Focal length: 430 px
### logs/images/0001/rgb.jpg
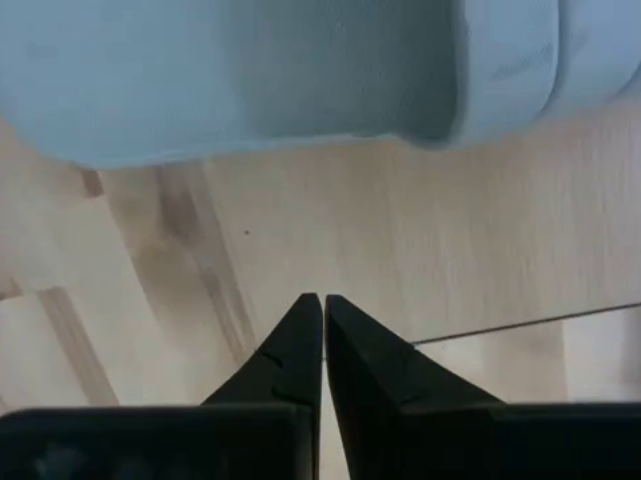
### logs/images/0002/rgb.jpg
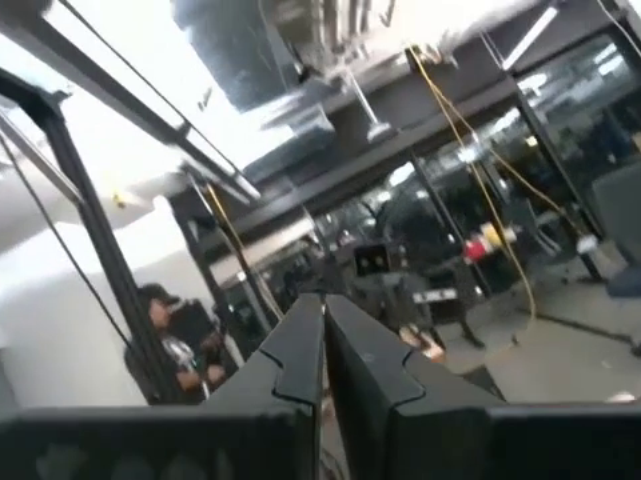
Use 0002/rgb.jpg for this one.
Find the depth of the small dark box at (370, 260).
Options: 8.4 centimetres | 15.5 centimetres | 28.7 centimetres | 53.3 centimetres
53.3 centimetres

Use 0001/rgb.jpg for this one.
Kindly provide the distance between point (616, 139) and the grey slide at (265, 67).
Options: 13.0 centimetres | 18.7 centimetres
13.0 centimetres

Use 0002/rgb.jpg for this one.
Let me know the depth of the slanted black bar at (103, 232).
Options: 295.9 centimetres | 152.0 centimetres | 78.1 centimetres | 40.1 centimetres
78.1 centimetres

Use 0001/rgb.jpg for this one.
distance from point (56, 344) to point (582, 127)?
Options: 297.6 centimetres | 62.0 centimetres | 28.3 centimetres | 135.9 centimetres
28.3 centimetres

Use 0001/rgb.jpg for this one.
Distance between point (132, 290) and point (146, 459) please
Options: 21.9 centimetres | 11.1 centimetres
21.9 centimetres

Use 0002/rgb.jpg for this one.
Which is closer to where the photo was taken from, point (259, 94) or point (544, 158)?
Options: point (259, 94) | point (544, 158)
point (259, 94)

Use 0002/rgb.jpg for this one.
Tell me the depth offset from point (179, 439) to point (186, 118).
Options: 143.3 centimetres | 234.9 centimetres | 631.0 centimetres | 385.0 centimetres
234.9 centimetres

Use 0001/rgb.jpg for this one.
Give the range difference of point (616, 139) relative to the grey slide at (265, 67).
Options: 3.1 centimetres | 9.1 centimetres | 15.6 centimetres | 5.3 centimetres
3.1 centimetres

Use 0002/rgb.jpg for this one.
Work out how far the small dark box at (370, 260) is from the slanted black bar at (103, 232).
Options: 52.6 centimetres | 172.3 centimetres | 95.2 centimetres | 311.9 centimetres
52.6 centimetres

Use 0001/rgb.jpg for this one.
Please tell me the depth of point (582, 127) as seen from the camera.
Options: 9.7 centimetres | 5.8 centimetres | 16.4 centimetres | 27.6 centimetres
16.4 centimetres

